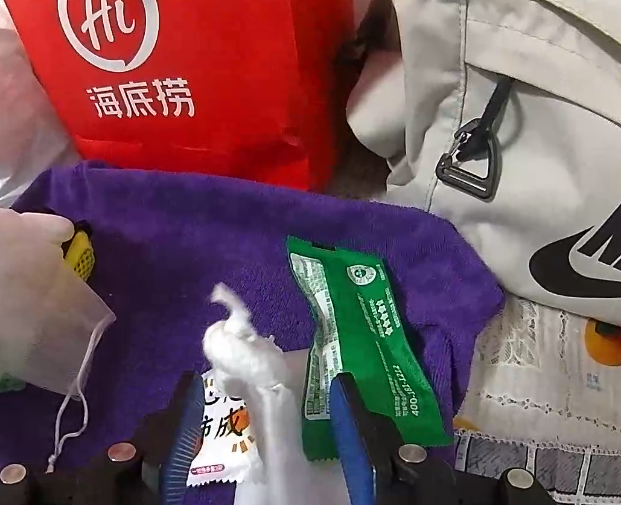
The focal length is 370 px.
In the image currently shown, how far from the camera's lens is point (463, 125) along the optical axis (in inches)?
6.69

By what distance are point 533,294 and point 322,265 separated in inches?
5.03

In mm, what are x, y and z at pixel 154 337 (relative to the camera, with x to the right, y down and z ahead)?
(-88, 48, 193)

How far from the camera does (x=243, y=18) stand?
155 mm

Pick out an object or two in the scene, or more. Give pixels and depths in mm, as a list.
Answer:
- red bag (169, 28): 164 mm
- little tomato sachet (221, 438): 130 mm
- grey Nike bag (562, 148): 140 mm
- purple towel (200, 263): 225 mm
- green packet (356, 348): 142 mm
- white cotton wad (254, 360): 120 mm

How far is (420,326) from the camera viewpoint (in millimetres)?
164

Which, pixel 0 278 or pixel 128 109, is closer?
pixel 0 278

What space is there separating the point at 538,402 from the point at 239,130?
228 millimetres

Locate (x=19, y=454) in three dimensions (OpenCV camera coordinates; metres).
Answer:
(-0.151, 0.104, 0.129)

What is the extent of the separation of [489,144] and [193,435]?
6.89 inches

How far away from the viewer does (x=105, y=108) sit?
0.22 meters

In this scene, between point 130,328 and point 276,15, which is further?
point 130,328

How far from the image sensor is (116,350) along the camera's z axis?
7.36 inches

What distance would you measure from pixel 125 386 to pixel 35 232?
0.11 meters

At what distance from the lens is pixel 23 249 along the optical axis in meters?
0.17

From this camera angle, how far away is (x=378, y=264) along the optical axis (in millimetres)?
189

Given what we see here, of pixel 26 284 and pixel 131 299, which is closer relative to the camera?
pixel 26 284

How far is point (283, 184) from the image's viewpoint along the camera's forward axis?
0.23m
